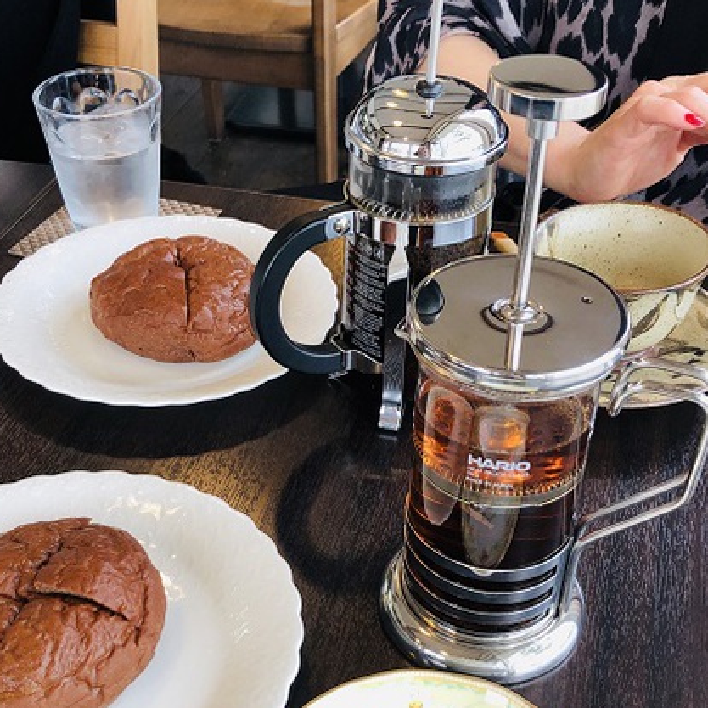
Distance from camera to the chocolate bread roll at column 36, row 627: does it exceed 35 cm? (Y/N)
Y.

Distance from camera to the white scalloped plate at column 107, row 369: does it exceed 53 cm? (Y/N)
Y.

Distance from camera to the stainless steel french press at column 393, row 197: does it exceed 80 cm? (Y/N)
N.

